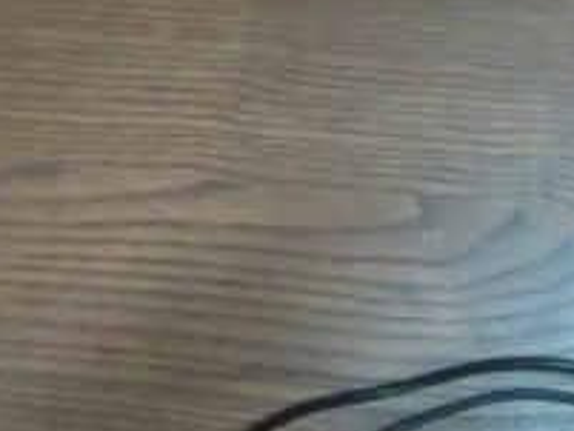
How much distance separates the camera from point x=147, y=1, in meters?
~0.39 m
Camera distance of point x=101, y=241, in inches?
~15 in
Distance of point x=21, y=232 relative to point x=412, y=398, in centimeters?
~17 cm
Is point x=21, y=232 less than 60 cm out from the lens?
Yes
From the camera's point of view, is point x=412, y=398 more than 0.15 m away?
Yes
